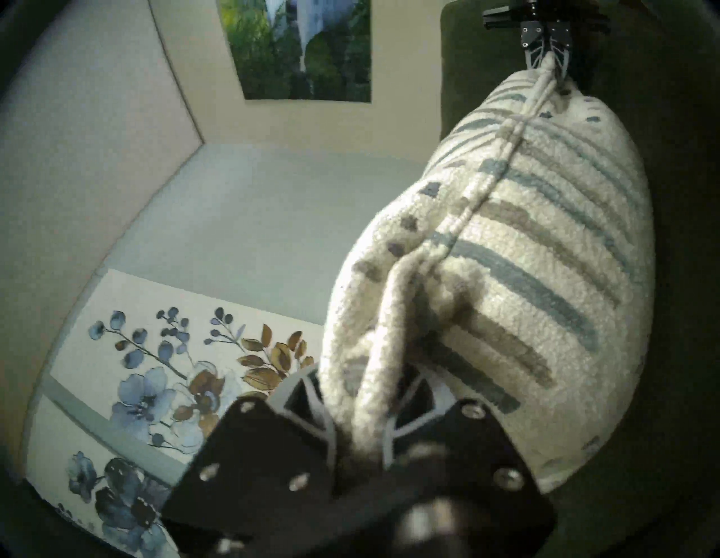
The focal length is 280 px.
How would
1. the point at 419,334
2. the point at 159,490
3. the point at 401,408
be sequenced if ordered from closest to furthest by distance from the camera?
the point at 401,408, the point at 419,334, the point at 159,490

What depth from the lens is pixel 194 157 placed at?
5.888 ft

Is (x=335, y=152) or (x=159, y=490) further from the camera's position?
(x=335, y=152)

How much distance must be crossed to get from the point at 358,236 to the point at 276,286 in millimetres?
466

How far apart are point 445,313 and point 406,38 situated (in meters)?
1.566

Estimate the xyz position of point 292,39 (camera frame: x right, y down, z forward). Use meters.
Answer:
(-0.345, -1.245, 1.224)

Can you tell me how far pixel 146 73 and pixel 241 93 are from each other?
60.5 centimetres

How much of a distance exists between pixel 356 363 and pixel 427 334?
0.037m

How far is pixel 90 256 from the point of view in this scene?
48.16 inches

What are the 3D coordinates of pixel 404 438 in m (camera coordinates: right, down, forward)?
(0.012, 0.042, 0.070)

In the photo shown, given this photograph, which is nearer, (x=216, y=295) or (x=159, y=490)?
(x=159, y=490)

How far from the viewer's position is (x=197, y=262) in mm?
1249

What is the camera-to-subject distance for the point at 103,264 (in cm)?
126.3

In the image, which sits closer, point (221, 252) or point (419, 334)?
point (419, 334)

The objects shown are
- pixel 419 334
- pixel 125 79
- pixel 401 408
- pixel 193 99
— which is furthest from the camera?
pixel 193 99

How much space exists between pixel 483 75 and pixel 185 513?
0.626 m

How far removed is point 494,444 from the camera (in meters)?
0.065

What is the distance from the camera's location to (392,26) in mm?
1101

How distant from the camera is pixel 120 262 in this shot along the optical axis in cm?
126.6

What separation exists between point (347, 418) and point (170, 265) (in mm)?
1480

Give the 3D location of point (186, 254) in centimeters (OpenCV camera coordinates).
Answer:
(-85.3, -12.9, 128.1)

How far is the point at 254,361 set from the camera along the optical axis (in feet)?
3.223

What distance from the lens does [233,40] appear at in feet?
4.092
